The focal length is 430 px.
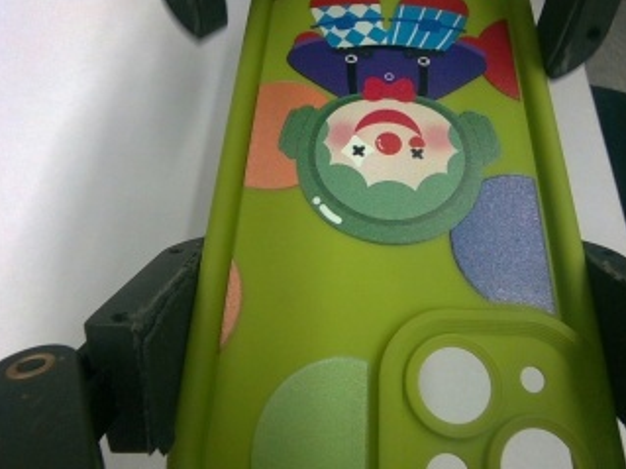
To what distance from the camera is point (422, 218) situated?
78 millimetres

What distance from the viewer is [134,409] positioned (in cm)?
6.3

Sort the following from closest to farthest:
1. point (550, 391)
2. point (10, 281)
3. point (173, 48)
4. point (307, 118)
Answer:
point (550, 391), point (307, 118), point (10, 281), point (173, 48)

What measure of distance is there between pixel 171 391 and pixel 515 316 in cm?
5.6

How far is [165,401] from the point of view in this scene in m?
0.067

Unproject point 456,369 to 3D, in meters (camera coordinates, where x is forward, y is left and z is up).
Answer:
(0.066, -0.023, -0.022)

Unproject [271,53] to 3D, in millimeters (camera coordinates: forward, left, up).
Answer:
(97, 9, 41)

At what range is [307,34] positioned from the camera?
3.91 inches

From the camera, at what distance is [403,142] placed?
8.5 centimetres

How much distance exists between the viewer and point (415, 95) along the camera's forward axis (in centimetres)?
9.0

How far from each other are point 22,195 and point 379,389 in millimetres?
175

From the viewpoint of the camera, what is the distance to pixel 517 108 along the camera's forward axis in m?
0.087

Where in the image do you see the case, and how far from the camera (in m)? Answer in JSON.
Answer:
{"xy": [362, 283], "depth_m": 0.074}

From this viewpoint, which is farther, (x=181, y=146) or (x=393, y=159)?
(x=181, y=146)

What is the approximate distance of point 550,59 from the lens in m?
0.087

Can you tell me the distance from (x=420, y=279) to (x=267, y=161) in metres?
0.038

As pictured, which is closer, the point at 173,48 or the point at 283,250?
the point at 283,250

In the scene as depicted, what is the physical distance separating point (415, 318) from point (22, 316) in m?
0.151
